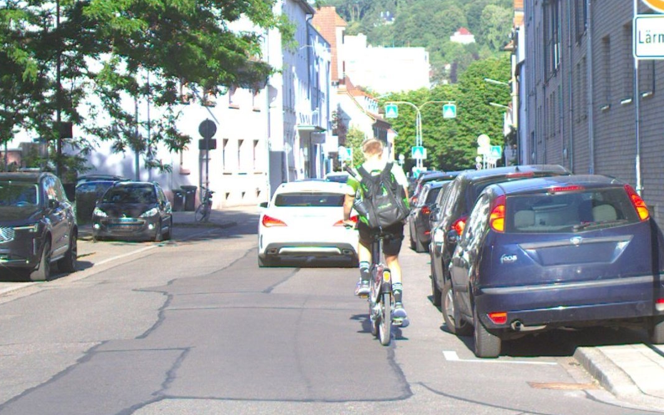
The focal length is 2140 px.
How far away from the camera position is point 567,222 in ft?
56.4

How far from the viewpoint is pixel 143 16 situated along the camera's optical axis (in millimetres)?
47576

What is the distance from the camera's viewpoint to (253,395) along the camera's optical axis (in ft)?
46.8

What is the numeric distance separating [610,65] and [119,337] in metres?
22.7

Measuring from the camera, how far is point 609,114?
41.0 metres

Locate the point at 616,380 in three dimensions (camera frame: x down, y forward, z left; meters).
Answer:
(1.25, 15.58, -2.07)

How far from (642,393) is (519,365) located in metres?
2.45

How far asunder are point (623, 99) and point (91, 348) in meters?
22.0

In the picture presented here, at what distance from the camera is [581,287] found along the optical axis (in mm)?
17196

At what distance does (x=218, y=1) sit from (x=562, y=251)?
3239cm

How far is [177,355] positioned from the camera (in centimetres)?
1759

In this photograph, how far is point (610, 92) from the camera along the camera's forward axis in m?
41.1

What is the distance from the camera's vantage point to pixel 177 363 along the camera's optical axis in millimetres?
16805

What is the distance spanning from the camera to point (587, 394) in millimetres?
15216

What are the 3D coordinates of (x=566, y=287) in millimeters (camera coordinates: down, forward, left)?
(636, 17211, -1885)

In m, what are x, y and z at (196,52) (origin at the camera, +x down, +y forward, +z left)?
(-3.56, 49.47, 3.11)
